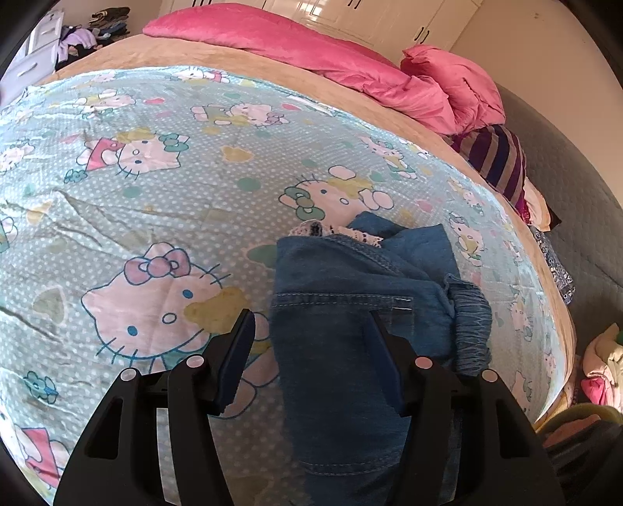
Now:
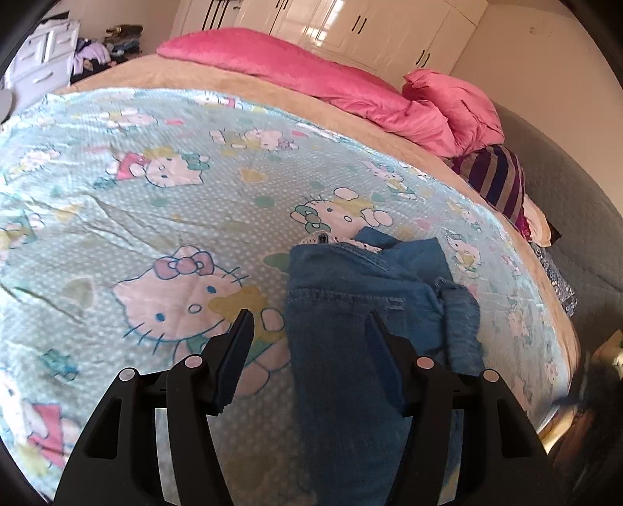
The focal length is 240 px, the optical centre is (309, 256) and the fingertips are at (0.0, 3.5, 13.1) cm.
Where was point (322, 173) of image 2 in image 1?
[316, 149]
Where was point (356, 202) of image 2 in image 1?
[353, 182]
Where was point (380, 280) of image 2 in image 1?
[381, 278]
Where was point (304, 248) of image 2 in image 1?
[293, 242]
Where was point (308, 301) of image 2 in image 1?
[299, 306]
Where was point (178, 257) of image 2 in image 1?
[150, 257]
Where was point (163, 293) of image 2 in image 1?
[134, 301]
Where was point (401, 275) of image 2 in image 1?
[405, 272]
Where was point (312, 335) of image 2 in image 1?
[303, 342]
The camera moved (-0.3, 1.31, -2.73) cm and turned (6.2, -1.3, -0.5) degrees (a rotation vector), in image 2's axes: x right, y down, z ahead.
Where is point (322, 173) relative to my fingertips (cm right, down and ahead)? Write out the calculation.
Match in image 1: (316, 149)
Lens distortion: small
With the camera's turn undone = (316, 149) rotated by (-6.2, 1.3, 0.5) degrees = (322, 179)
Disparity in y = 179 - 173 = 6 px, too small to triangulate
Estimated depth ≈ 31.9 cm
Right of the camera ≈ 1.9 cm
Down from the camera ≈ -11.6 cm
Offset = (right, down, depth) - fingertips = (1.9, -11.6, 31.9) - (0.0, 3.5, 13.1) = (1.9, -15.1, 18.8) cm
Between the fingers? no
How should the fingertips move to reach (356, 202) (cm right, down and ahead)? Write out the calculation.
Match in image 1: (353, 182)
Lens distortion: small
With the camera's turn undone = (353, 182) rotated by (-6.2, 1.3, 0.5) degrees = (358, 210)
Disparity in y = 210 - 202 = 8 px, too small to triangulate
Estimated depth ≈ 30.0 cm
Right of the camera ≈ 6.0 cm
Down from the camera ≈ -6.9 cm
Offset = (right, down, depth) - fingertips = (6.0, -6.9, 30.0) - (0.0, 3.5, 13.1) = (6.0, -10.4, 16.9) cm
Between the fingers? no
